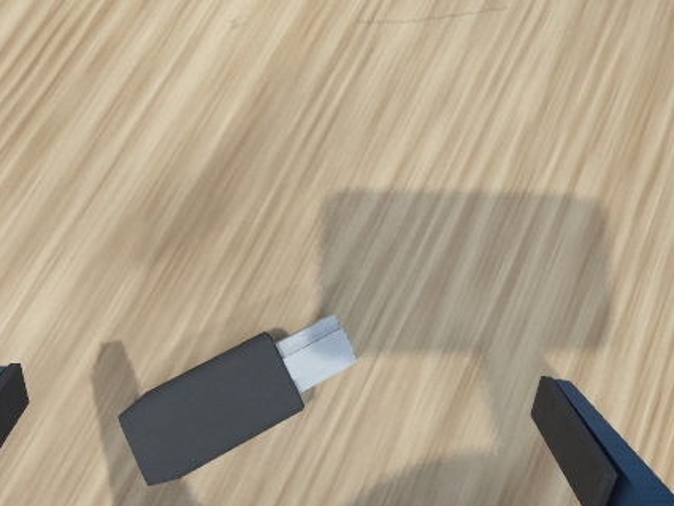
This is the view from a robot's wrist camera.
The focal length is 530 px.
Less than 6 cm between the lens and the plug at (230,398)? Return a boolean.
false
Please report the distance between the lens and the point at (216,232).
12.6 cm
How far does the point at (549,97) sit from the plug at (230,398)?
11.7 cm
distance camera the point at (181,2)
13.3 cm
